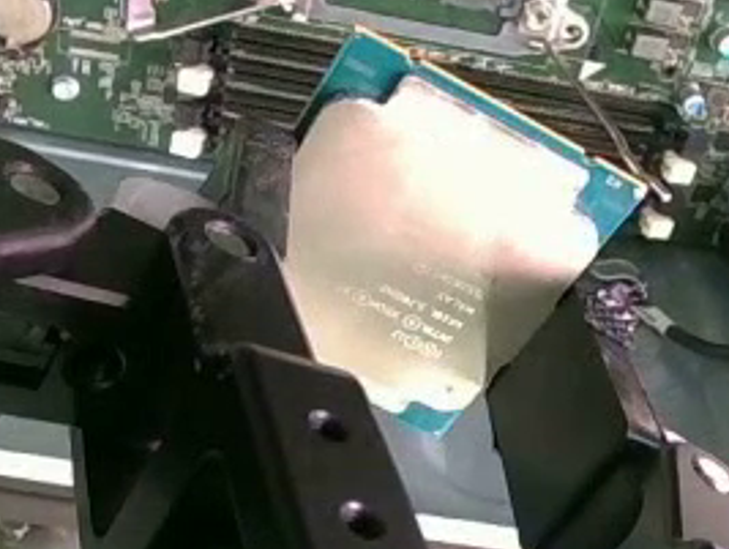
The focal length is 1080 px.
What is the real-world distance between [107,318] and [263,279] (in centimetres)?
1.6

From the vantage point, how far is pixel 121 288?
0.358 feet

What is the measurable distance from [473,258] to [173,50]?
0.206 m

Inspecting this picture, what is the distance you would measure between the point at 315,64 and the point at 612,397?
0.218 m

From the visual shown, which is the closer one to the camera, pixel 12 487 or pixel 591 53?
pixel 12 487

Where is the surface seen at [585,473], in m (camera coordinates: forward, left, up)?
(0.125, -0.026, -0.023)

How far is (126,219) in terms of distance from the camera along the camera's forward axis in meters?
0.115

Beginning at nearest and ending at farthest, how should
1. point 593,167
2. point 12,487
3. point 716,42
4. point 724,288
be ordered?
point 593,167 < point 12,487 < point 716,42 < point 724,288

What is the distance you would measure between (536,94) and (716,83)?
5.4 cm

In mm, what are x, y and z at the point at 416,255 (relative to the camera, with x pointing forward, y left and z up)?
(141, -7, 2)

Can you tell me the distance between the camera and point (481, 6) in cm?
31.3

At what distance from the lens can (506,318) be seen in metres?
0.144

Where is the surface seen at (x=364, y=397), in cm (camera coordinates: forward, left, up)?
(9.3, 0.0, -1.1)

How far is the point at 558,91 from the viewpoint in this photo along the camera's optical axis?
32.9 cm

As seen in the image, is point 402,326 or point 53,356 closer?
point 53,356

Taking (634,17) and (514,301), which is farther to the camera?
(634,17)

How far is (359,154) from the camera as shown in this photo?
0.135 metres

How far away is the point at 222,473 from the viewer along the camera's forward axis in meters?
0.087

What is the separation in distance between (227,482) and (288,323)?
2.2 cm

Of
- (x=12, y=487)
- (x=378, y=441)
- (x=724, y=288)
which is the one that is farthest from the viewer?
(x=724, y=288)

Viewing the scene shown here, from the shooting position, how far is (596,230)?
0.142m

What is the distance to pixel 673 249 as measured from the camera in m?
0.360

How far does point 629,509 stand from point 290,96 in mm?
232
